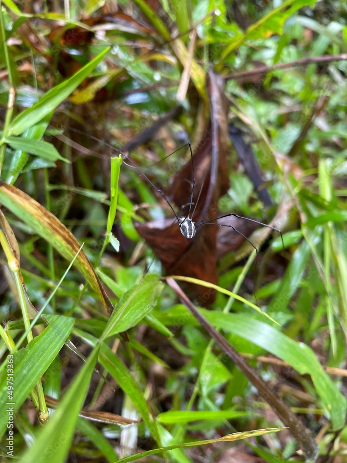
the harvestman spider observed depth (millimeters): 135
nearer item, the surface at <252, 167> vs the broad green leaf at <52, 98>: broad green leaf at <52, 98>
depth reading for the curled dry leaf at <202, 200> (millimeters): 140
